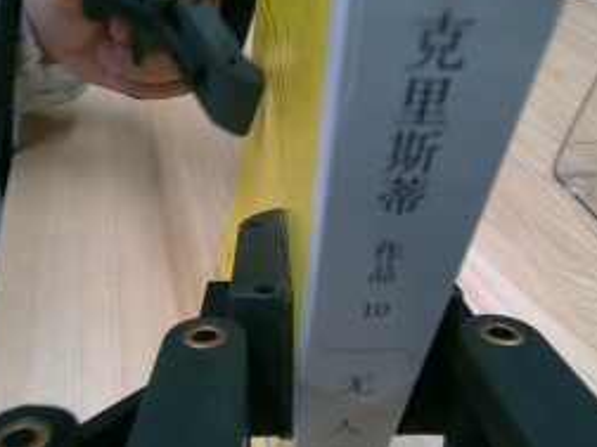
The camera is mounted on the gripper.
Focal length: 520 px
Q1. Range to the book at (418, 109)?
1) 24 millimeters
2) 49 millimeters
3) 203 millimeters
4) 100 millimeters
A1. 2

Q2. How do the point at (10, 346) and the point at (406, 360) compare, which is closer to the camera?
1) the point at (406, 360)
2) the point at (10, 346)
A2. 1

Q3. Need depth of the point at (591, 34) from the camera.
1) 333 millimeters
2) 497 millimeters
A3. 2

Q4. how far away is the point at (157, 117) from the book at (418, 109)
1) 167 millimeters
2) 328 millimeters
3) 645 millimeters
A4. 2

